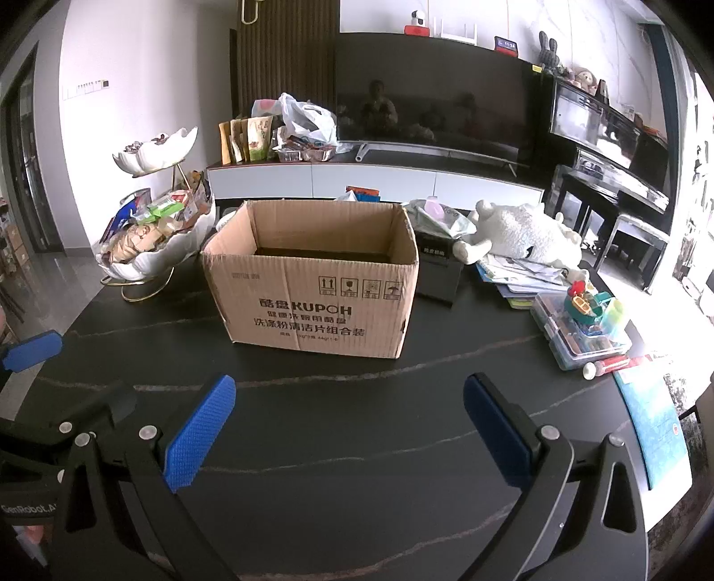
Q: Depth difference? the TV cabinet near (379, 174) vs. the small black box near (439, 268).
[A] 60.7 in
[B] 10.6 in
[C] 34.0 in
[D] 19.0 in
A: C
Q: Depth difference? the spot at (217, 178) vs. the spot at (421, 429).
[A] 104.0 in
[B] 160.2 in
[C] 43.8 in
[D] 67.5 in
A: C
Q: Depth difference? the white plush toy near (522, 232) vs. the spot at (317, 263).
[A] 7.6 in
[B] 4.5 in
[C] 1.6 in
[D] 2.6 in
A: A
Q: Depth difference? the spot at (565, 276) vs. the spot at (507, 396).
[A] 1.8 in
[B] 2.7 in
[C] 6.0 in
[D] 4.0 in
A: C
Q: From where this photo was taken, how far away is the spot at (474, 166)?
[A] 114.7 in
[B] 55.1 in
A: B
